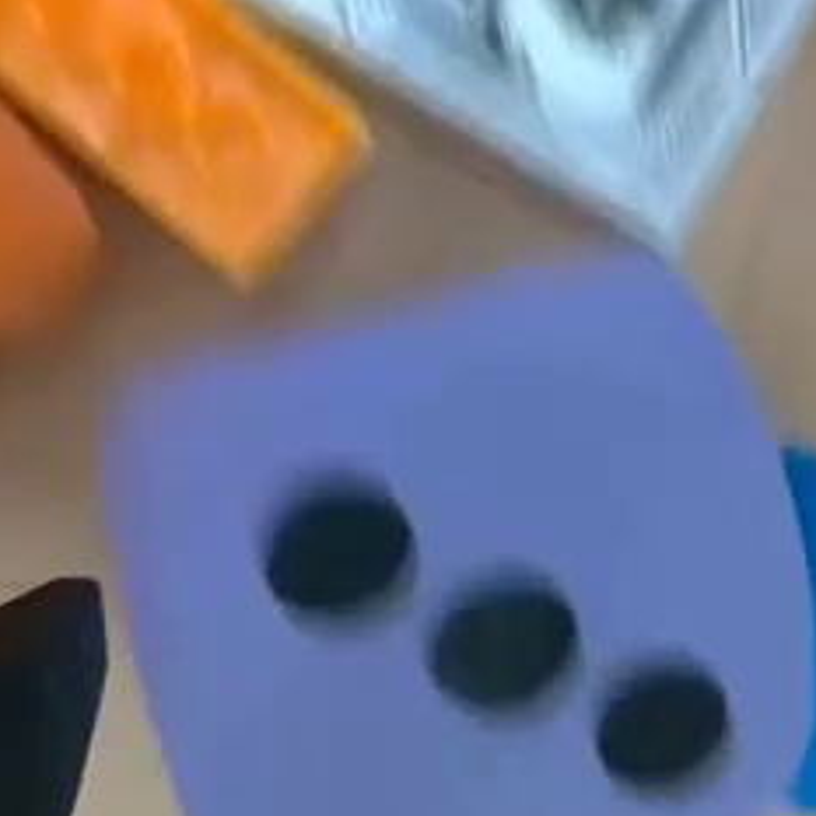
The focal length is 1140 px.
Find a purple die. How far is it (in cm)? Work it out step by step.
Position in the image: (474, 611)
Edge pixels: (153, 710), (795, 535)
Size in the image = sqrt((795 - 153)^2 + (710 - 535)^2) = 665 px
Actual size: about 7.5 cm
Distance from the camera = focal length * actual size / size in the image = 1140 * 7.5 / 665 = 12.9 cm
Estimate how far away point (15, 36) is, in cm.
17.1
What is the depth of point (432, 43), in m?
0.18
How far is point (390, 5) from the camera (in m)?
0.18
